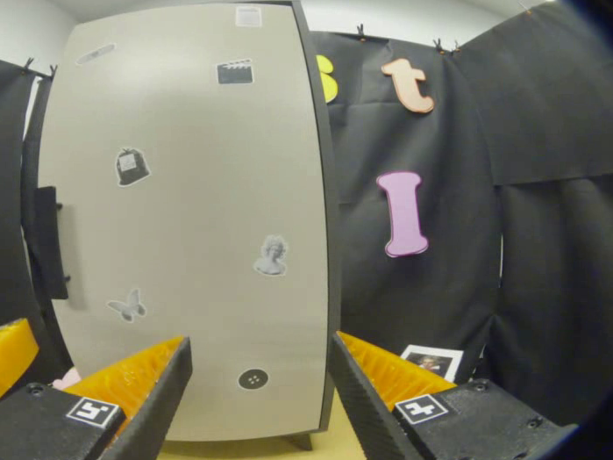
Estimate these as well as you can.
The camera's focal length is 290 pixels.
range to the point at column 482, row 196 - 83.9 cm.
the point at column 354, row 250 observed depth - 92.1 cm.
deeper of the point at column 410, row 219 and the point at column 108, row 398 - The point at column 410, row 219.
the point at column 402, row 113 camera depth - 87.8 cm.
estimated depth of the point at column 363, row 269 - 92.2 cm.
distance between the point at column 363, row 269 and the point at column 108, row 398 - 89.8 cm.
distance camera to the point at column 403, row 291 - 91.3 cm.
